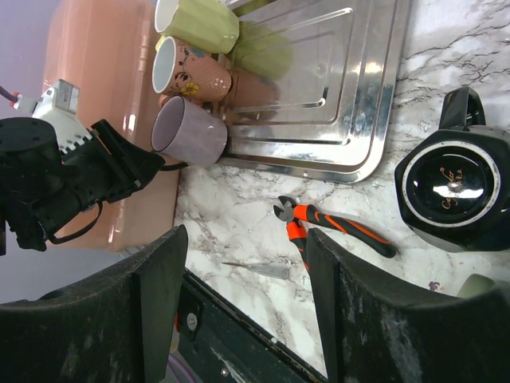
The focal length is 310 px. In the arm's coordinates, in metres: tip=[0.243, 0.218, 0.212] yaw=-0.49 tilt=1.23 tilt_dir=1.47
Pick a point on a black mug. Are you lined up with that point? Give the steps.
Black mug: at (452, 181)
Where the gripper would land, going straight down: (414, 240)
Gap right in the image ≈ 0.066 m
Gap up in the image ≈ 0.026 m
Image right, in the arm's axes = (cos(yaw), sin(yaw)) = (cos(-0.49), sin(-0.49)) = (0.882, -0.471)
Image up, in the arm's axes = (-sin(yaw), cos(yaw)) = (0.471, 0.882)
Move = gap right * image right + gap up * image up = 0.066 * (0.882, -0.471) + 0.026 * (0.471, 0.882) = (0.070, -0.008) m
Goal = tip + move = (0.243, 0.218) + (0.070, -0.008) = (0.313, 0.210) m
Length of the move = sqrt(0.070^2 + (-0.008)^2) = 0.070 m
Lined up (within 0.02 m)? 0.070 >= 0.02, so no
